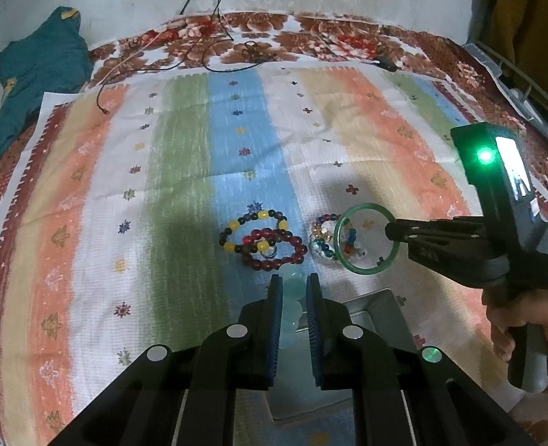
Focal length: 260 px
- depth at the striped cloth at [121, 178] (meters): 0.364
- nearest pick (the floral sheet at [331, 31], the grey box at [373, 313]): grey box
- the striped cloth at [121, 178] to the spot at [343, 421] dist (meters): 0.447
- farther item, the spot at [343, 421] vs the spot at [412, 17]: spot at [412, 17]
